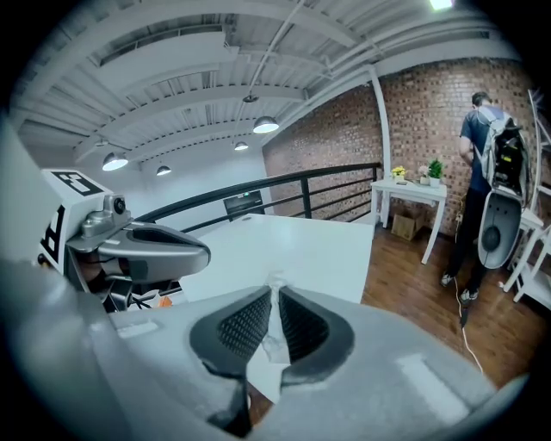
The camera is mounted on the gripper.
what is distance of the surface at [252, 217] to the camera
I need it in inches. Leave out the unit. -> 34.5
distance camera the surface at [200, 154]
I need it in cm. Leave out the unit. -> 445.3
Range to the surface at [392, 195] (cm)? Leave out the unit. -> 116.6
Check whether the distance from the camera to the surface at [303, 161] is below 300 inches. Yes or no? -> yes
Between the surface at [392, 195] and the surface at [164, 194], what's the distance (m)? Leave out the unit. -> 6.639
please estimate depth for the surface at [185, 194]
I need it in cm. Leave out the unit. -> 460.9
